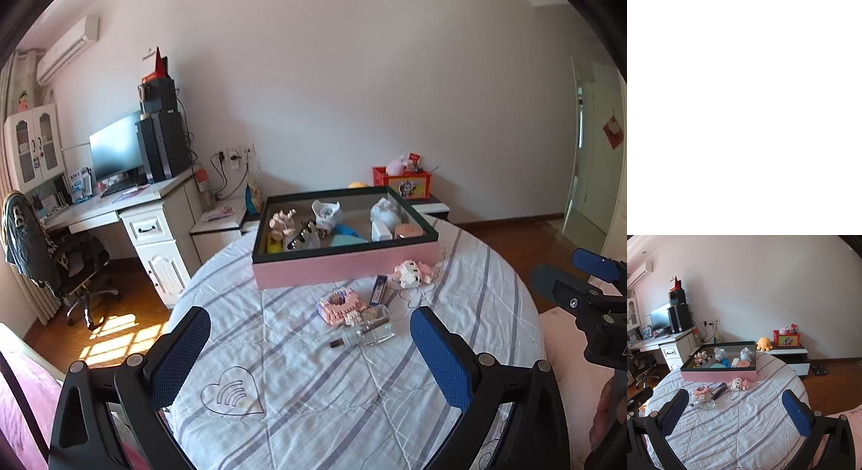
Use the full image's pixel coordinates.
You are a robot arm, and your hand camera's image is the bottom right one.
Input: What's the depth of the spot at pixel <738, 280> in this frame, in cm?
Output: 122.6cm.
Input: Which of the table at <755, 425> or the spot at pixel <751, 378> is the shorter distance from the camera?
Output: The table at <755, 425>.
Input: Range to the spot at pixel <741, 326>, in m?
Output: 1.482m.
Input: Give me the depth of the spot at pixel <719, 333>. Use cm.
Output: 152.1cm.
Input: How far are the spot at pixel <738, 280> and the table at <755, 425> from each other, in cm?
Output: 149.9cm.
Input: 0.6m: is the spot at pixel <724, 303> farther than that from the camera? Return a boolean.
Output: True
